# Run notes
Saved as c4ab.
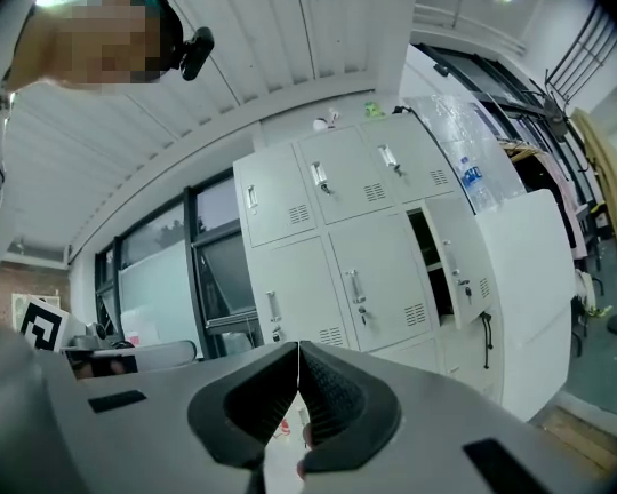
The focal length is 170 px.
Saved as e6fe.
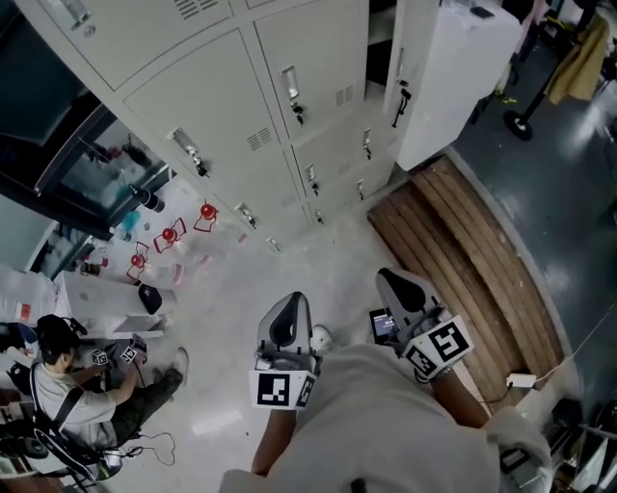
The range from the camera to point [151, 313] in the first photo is 92 centimetres.
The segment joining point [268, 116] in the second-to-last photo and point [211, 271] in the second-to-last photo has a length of 152 centimetres.
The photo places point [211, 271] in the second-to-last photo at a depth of 146 centimetres.
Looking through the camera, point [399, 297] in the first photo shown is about 52 centimetres away.
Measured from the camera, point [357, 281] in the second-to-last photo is 55 centimetres away.
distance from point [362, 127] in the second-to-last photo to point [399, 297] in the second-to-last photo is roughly 71 centimetres
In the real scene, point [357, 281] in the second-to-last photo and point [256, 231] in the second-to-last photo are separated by 41 centimetres, point to point.
